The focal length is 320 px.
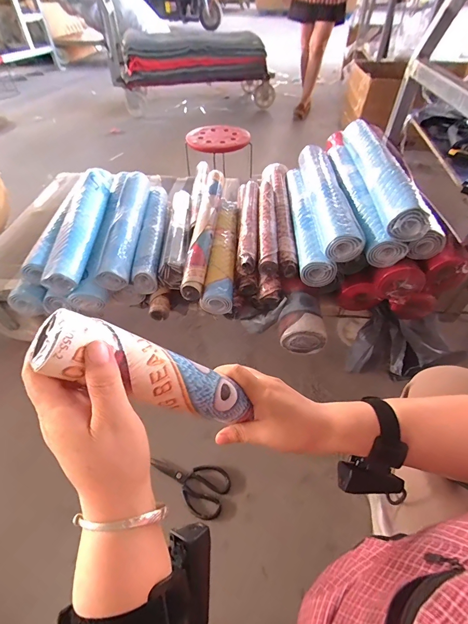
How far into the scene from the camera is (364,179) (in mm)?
774

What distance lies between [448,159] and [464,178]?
8.59 inches

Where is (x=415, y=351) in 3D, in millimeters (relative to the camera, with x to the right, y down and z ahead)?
(442, 97, 772)

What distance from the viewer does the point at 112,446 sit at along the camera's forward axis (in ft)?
0.708

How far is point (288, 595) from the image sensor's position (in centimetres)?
66.4

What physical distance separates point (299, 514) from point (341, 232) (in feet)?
2.124

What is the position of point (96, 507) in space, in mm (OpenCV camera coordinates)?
(-93, 133, 215)

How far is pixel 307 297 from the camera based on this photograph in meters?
0.712

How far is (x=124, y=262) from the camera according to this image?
0.737m

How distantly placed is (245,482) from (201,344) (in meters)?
0.423

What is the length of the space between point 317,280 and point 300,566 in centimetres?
63.1

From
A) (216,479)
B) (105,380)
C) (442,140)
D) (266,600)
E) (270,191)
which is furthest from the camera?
(442,140)

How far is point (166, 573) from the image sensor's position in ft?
0.770

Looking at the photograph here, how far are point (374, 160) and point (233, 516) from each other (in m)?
0.927

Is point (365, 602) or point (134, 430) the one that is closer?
point (134, 430)

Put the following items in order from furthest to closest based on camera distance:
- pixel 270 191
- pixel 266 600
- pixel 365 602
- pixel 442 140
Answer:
pixel 442 140 → pixel 270 191 → pixel 266 600 → pixel 365 602

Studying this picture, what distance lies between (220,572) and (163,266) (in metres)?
0.685

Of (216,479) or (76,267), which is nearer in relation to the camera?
(76,267)

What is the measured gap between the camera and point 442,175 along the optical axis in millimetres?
1581

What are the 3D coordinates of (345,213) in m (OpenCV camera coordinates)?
(0.242, -0.214, 0.688)

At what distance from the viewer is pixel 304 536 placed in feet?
2.378

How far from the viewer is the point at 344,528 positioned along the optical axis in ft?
2.371

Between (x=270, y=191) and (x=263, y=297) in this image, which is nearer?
(x=263, y=297)
